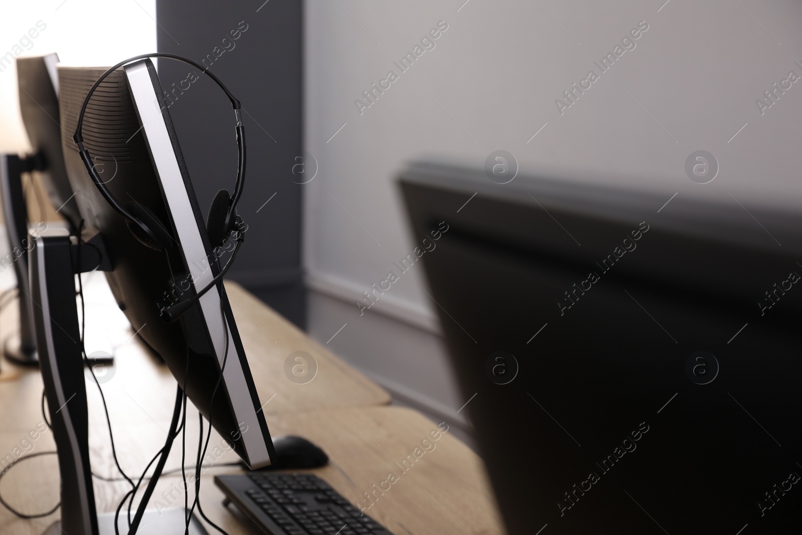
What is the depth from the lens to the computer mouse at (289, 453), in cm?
203.7
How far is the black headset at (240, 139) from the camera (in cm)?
169.6
